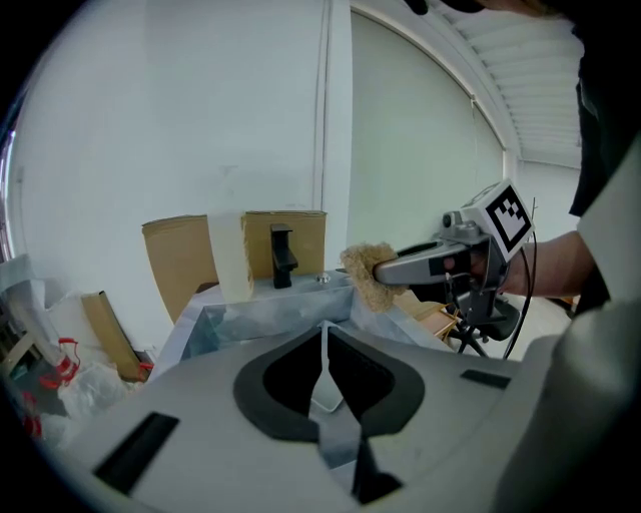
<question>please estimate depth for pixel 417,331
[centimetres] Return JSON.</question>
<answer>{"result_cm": 25.9}</answer>
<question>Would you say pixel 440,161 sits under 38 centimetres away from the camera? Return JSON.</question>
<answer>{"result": false}</answer>
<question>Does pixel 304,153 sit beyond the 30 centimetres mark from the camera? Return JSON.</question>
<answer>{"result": true}</answer>
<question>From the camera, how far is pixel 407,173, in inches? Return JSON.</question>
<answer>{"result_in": 32.0}</answer>
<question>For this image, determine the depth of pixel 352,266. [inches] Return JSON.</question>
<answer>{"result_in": 6.7}</answer>
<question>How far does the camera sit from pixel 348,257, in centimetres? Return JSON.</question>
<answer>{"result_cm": 17.1}</answer>
